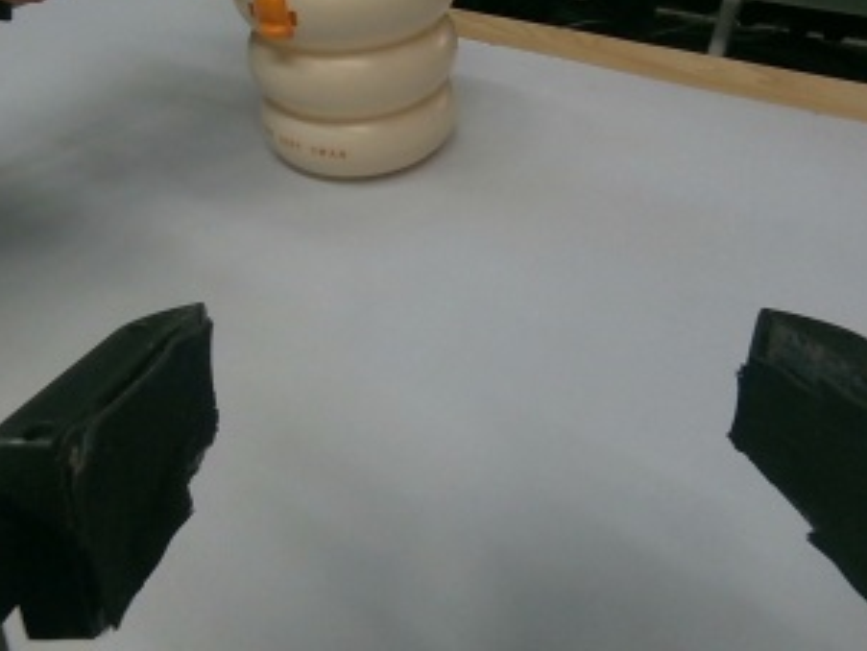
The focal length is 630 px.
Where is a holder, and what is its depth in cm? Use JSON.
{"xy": [358, 76], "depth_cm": 27.0}
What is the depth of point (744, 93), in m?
0.40
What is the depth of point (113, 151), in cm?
34.7
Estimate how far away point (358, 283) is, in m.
0.26
